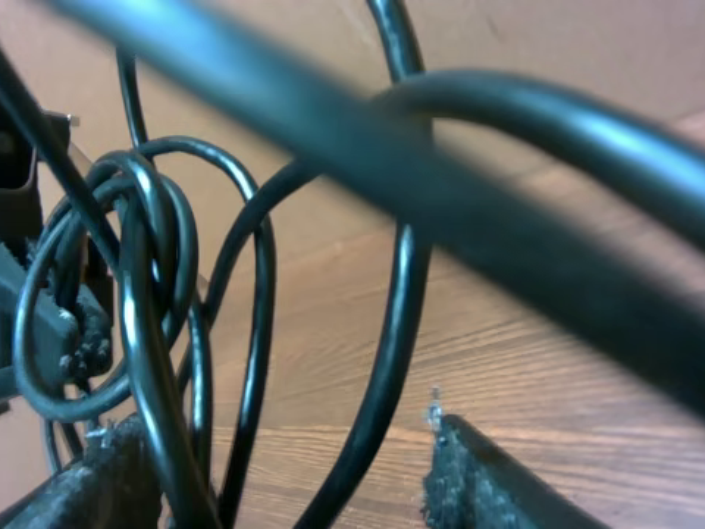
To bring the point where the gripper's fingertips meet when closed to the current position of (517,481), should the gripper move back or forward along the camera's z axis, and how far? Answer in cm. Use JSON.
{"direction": "back", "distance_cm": 2.6}

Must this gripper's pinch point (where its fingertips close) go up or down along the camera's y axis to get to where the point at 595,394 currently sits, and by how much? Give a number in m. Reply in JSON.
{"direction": "down", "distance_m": 0.066}

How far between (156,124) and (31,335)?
784mm

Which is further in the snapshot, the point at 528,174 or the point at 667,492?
the point at 528,174

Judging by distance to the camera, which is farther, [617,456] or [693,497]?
[617,456]

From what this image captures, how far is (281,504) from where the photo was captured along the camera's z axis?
0.493 metres

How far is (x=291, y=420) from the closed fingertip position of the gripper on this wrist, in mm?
515

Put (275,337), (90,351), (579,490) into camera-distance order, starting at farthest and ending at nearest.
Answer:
(275,337) → (579,490) → (90,351)

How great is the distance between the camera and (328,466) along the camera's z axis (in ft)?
1.613

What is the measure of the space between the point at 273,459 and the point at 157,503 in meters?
0.508

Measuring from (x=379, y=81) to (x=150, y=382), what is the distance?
0.623 metres

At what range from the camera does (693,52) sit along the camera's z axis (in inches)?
20.14

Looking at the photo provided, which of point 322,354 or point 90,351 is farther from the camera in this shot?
point 322,354

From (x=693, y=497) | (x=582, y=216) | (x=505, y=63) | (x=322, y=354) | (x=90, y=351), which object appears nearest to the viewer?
(x=90, y=351)

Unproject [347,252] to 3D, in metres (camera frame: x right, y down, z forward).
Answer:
(-0.011, -0.021, 0.812)

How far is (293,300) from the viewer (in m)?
0.810

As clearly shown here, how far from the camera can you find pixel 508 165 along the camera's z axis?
66.1cm

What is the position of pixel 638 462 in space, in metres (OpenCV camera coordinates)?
(0.189, 0.132, 0.336)

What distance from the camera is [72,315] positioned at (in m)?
0.143

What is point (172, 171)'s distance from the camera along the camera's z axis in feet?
2.952

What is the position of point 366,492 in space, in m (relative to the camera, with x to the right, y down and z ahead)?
(0.012, 0.211, 0.443)

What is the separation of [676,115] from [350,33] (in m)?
0.384

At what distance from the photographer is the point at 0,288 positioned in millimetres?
146

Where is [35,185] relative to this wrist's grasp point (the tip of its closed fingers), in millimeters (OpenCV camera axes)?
(-130, -69, 102)

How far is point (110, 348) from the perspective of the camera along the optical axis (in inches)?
5.83

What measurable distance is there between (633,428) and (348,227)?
0.553 m

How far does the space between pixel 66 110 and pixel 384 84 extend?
65.3cm
